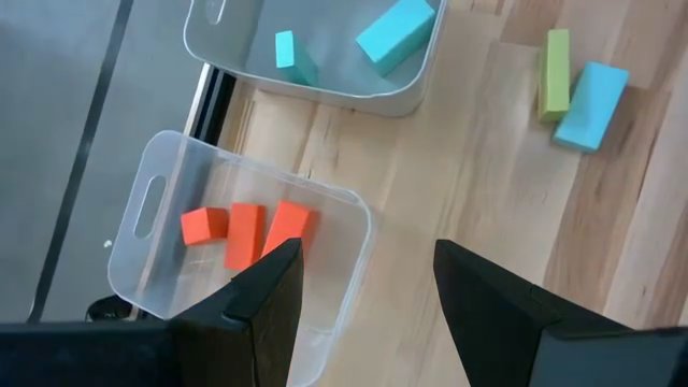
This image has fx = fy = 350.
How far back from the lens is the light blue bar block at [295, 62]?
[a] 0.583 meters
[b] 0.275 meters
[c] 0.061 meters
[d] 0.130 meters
[b] 0.275 meters
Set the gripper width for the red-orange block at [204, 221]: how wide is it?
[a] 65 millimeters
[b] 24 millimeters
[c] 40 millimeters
[c] 40 millimeters
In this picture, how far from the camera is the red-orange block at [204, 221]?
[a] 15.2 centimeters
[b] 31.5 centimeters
[b] 31.5 centimeters
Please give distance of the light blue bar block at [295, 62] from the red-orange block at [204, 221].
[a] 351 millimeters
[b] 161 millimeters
[b] 161 millimeters
